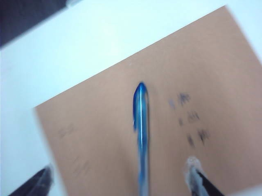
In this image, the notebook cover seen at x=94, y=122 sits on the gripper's left.
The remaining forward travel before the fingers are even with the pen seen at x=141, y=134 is 86 millimeters.
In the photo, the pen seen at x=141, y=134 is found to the right of the gripper.
